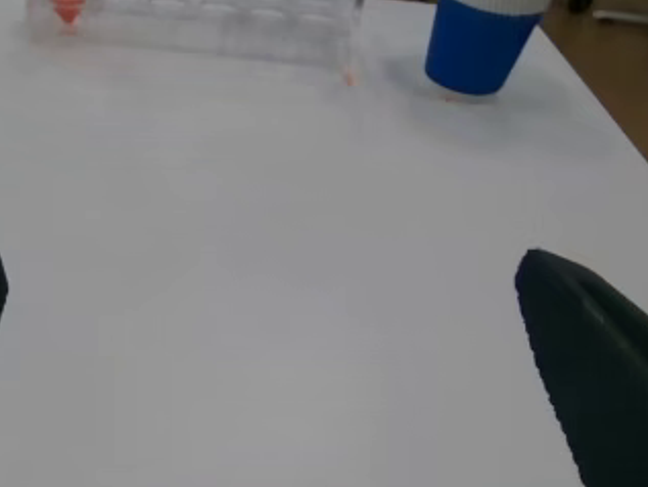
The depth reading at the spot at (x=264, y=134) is 17.2 inches.
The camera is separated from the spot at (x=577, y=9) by 121.1 inches.
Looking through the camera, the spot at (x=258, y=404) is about 10.7 inches away.
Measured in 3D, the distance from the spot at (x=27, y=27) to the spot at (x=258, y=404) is 15.0 inches.
